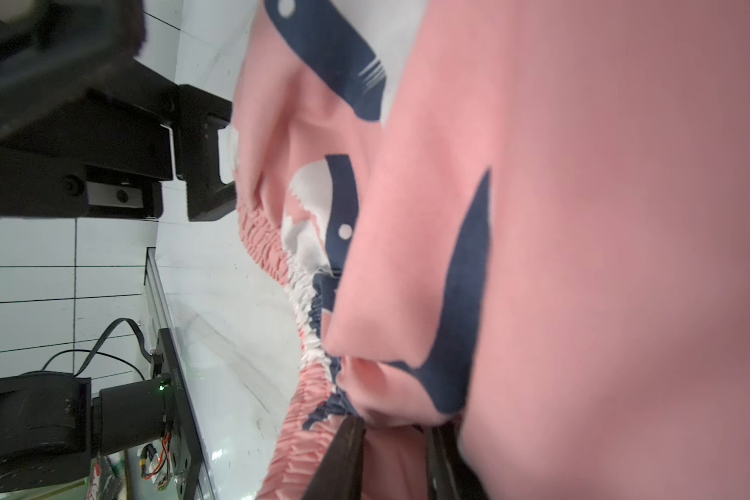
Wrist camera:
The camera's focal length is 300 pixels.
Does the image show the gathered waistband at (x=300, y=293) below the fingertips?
no
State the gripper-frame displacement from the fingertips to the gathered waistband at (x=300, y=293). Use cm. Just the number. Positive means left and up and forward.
(3.6, 3.2, 2.7)
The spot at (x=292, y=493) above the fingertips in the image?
no
